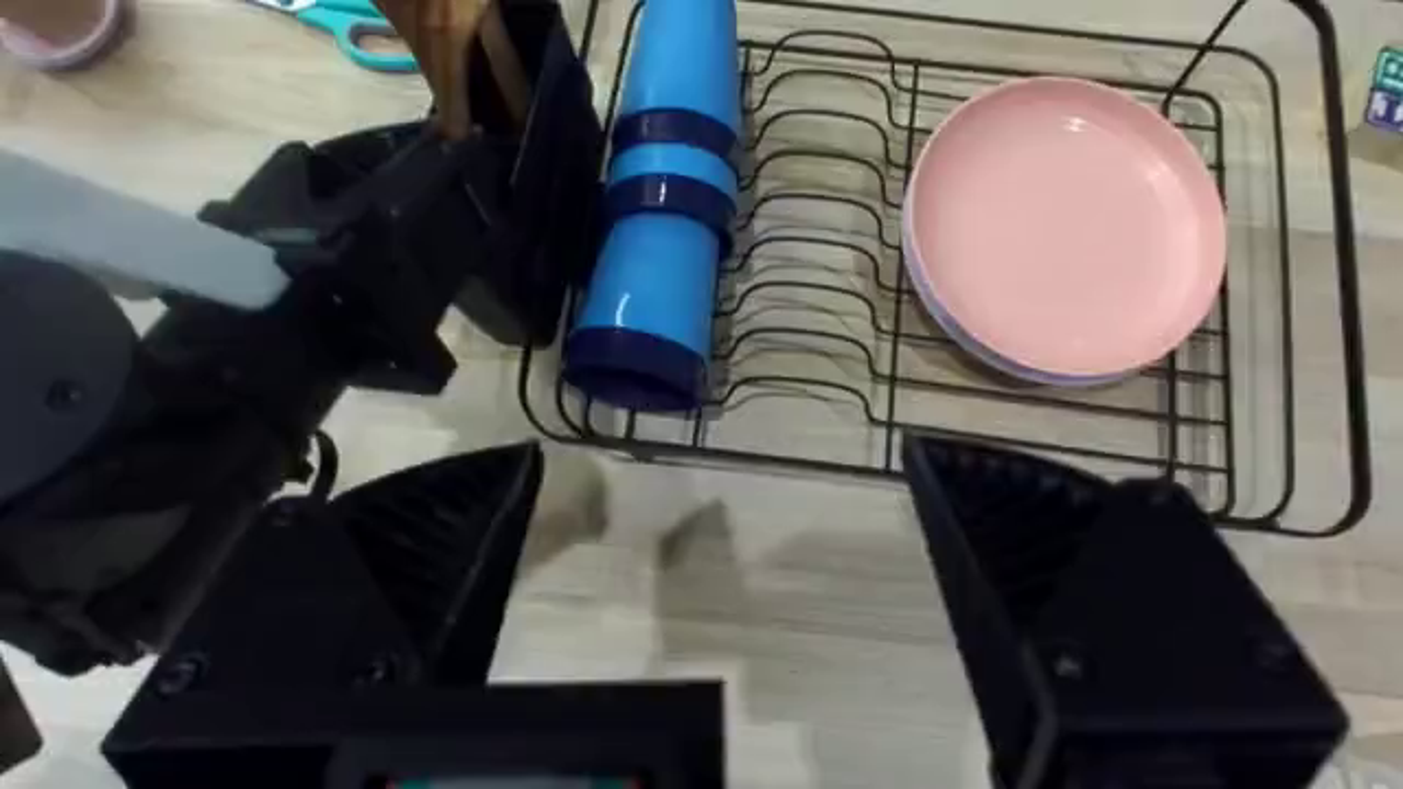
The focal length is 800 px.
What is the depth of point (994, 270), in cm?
45.8
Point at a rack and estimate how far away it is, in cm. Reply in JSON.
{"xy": [840, 371], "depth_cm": 48.5}
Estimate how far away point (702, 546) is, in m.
0.46
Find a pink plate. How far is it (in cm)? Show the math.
Location: (1064, 229)
Endpoints: (949, 117), (1176, 344)
Apparent size = √((1176 − 949)² + (344 − 117)²) = 321 px
Physical size ≈ 17.5 cm
Distance = focal length × physical size / apparent size = 800 × 17.5 / 321 = 43.6 cm
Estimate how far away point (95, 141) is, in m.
0.53
